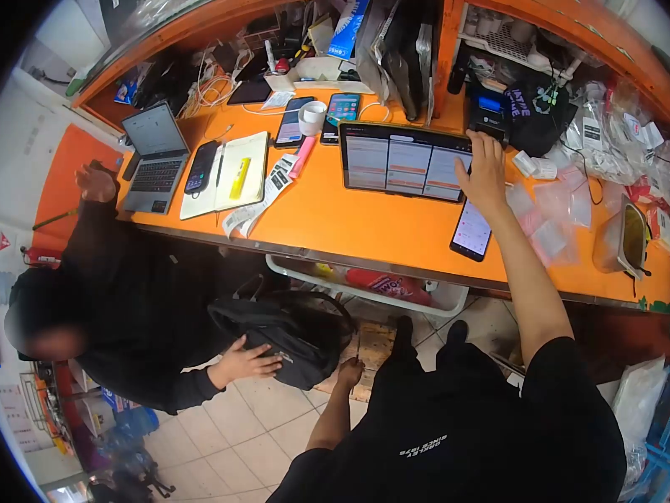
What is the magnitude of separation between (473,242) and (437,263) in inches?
3.43

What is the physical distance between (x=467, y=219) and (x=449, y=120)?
0.276 m

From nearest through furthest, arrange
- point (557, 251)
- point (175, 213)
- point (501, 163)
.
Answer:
point (501, 163)
point (557, 251)
point (175, 213)

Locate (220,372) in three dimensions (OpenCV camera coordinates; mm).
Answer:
(-323, 325, 601)

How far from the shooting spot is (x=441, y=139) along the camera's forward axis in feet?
1.272

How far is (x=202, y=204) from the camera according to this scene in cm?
62.8

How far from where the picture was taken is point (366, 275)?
101.0cm

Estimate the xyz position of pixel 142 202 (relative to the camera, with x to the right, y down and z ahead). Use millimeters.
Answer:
(-671, -172, 693)

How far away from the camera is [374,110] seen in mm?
564

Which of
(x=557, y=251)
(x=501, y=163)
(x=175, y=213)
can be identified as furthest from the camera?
(x=175, y=213)

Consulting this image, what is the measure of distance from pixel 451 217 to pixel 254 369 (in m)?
0.604

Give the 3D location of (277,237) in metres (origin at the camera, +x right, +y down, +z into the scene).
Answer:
(-0.128, -0.031, 0.564)

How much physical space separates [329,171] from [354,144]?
129 millimetres

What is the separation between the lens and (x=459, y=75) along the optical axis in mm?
489

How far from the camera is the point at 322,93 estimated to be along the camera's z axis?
60.9 centimetres

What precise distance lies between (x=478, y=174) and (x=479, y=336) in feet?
3.678

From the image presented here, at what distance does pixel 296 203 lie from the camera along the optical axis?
1.842ft

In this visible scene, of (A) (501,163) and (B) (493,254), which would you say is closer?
(A) (501,163)

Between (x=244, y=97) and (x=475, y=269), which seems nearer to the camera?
(x=475, y=269)

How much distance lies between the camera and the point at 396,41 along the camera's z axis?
13.79 inches

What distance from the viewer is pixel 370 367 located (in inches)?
33.35

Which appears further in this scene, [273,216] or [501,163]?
[273,216]

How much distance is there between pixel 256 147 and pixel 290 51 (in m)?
0.287
